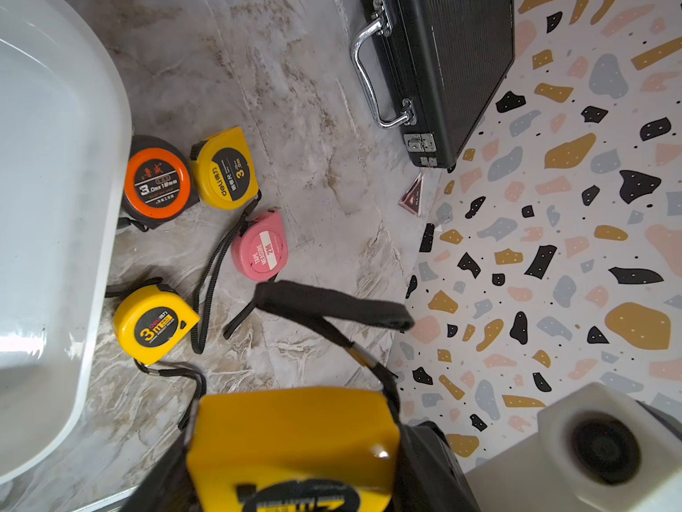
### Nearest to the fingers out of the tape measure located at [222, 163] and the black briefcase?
The tape measure

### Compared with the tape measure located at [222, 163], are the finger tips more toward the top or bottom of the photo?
Bottom

